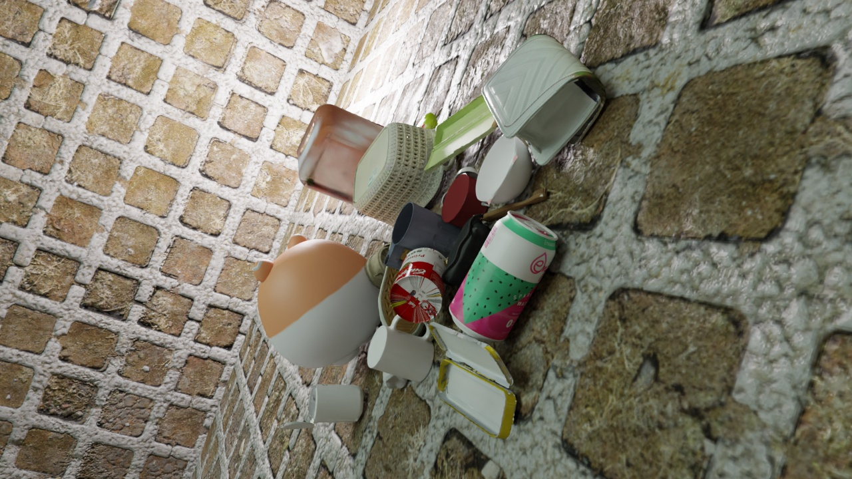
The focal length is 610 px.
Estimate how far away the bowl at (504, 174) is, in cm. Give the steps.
Endpoints: (504, 134), (504, 203)
Physical size ≈ 10.8 cm
Apparent size = 203 − 134 = 69 px
Distance = focal length × physical size / apparent size = 610 × 10.8 / 69 = 95.5 cm
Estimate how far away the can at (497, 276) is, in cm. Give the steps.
Endpoints: (534, 220), (469, 335)
Physical size ≈ 17.8 cm
Apparent size = √((534 − 469)² + (335 − 220)²) = 132 px
Distance = focal length × physical size / apparent size = 610 × 17.8 / 132 = 82.3 cm
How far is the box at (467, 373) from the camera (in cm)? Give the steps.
Endpoints: (430, 323), (506, 437)
Physical size ≈ 18.8 cm
Apparent size = √((506 − 430)² + (437 − 323)²) = 137 px
Distance = focal length × physical size / apparent size = 610 × 18.8 / 137 = 83.7 cm
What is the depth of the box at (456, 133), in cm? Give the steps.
Endpoints: (424, 169), (495, 120)
Physical size ≈ 16.6 cm
Apparent size = √((495 − 424)² + (169 − 120)²) = 86 px
Distance = focal length × physical size / apparent size = 610 × 16.6 / 86 = 117.7 cm
